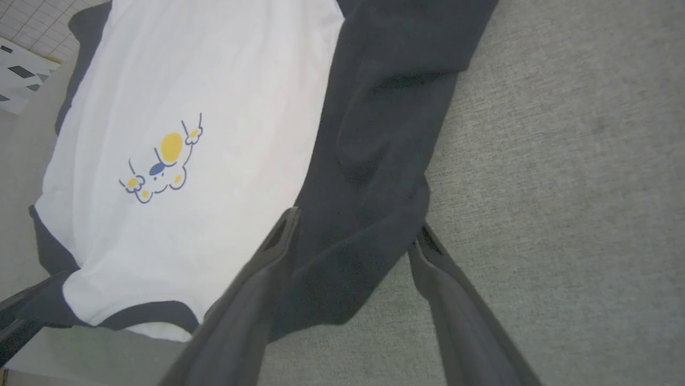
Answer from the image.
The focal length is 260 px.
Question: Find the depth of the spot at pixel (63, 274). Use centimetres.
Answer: around 22.5 cm

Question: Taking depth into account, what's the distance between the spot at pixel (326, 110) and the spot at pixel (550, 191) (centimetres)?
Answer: around 10.7 cm

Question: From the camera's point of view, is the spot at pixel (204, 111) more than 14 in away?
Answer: no

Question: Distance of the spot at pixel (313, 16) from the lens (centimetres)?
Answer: around 16.7 cm

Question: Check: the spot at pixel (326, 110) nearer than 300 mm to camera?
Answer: yes

